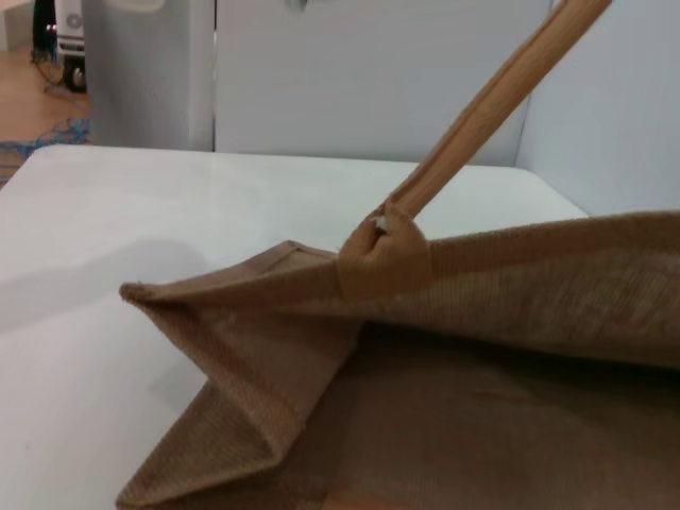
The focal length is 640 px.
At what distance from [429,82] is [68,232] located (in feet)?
1.537

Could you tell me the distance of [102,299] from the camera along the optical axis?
1.408 feet

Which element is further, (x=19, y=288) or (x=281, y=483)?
(x=19, y=288)

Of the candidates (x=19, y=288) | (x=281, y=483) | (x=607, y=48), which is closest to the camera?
(x=281, y=483)

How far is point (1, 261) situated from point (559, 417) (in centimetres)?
38.2

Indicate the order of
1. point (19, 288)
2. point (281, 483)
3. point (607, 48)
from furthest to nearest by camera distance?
point (607, 48) → point (19, 288) → point (281, 483)

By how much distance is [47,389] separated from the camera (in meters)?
0.344

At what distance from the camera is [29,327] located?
391 millimetres

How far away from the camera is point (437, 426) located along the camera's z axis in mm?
330

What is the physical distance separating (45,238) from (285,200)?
0.736ft

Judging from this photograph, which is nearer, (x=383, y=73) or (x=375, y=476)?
(x=375, y=476)

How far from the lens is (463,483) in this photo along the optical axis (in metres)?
0.297

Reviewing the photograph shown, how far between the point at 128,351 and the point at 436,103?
548mm

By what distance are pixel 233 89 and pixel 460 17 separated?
279mm

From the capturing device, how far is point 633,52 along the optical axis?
624 mm

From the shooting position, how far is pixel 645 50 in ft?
1.996

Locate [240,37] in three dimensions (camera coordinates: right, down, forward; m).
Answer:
(-0.119, -0.245, 0.724)

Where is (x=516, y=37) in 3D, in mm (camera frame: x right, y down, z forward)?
(204, -264, 782)

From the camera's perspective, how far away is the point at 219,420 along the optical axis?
0.319 meters

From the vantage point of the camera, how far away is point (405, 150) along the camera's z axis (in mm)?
828

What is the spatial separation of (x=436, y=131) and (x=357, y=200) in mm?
220

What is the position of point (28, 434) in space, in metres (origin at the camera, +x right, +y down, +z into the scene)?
(-0.155, 0.086, 0.315)
